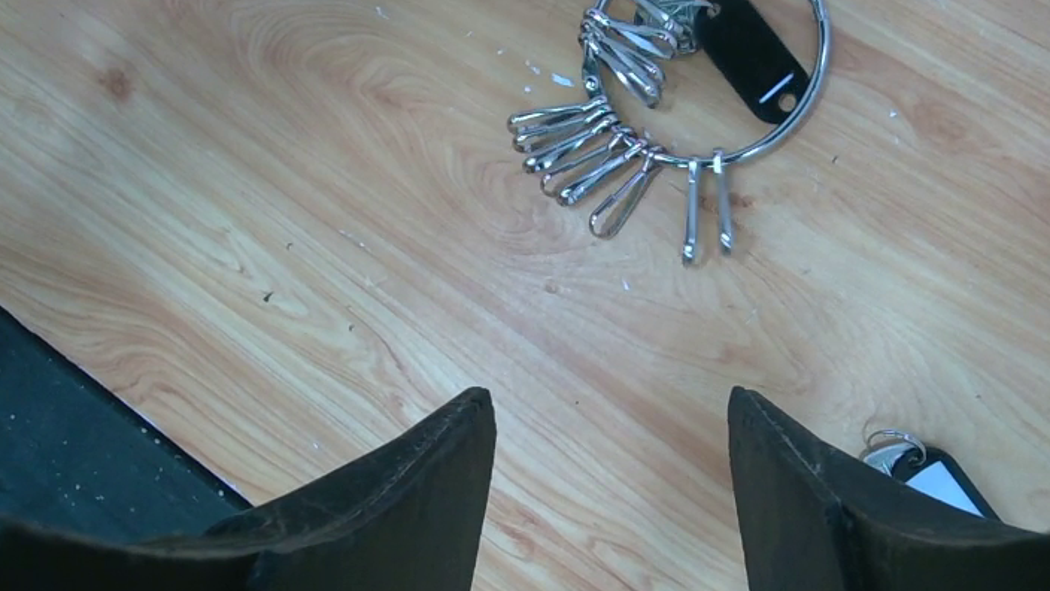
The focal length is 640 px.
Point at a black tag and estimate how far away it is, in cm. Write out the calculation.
Position in the image: (742, 45)
Endpoints: (711, 6), (792, 108)
Apparent size = √((792 − 711)² + (108 − 6)²) = 130 px
Physical size ≈ 4.4 cm
Depth = focal length × physical size ÷ apparent size = 640 × 4.4 ÷ 130 = 21.7 cm
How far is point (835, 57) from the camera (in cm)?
21.5
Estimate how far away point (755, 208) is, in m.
0.222
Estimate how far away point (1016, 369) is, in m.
0.207
